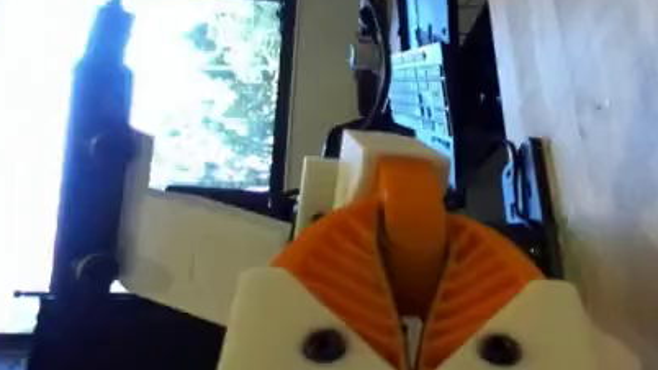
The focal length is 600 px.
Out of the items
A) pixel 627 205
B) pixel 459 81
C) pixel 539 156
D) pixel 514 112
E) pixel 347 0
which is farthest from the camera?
pixel 347 0

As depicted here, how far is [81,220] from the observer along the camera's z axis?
0.314 metres

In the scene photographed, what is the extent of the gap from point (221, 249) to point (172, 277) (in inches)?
1.18

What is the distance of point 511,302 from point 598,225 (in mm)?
281

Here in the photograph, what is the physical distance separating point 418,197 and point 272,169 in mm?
2692

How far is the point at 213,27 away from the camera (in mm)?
3089

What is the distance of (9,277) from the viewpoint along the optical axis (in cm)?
243.1

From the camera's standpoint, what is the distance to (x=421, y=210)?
0.520 feet

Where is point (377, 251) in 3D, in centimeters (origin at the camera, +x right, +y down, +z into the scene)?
(1.2, 1.7, 15.0)

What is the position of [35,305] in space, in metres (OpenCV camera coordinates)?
(-1.094, 0.454, 2.407)

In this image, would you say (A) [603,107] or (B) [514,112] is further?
(B) [514,112]

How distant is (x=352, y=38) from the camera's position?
9.319ft

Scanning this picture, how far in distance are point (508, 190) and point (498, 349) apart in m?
0.414

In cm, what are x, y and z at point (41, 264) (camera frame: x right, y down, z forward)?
(-110.2, 30.9, 247.7)

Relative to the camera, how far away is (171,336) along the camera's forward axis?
6.260 feet

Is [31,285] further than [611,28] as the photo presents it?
Yes

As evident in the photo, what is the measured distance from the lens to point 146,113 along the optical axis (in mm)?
2875

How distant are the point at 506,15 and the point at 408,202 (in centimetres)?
47.6

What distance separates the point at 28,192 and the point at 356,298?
273.7 centimetres

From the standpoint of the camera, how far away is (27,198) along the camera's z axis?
2578 mm

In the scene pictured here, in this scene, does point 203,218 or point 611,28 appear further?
point 611,28

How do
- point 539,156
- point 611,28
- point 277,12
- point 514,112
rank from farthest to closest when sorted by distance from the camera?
point 277,12 > point 514,112 > point 539,156 > point 611,28

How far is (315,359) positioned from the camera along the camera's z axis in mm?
114
